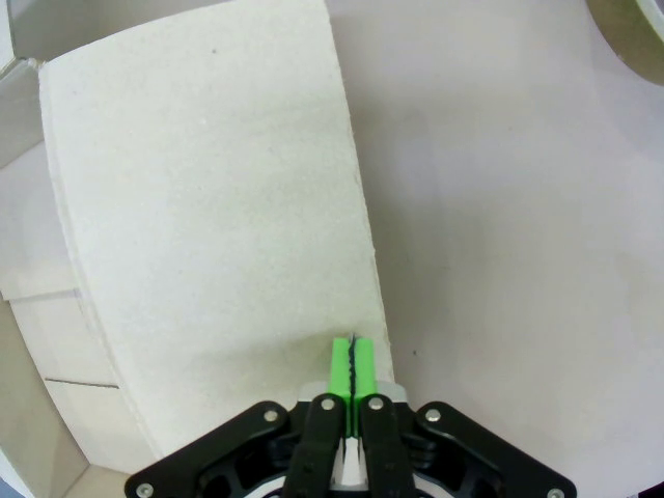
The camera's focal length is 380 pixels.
1. Of the spot at pixel (185, 420) and the spot at pixel (157, 196), is the latter farther from the camera? Format: JSON
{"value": false}
2. Find the distance between the spot at pixel (452, 92) and the camera. Report lengths in metres. No need to be exact. Format: JSON
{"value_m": 0.18}
3. At what distance from the camera does the spot at pixel (73, 426) appear (metres)? No need to be exact. Format: JSON
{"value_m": 0.31}
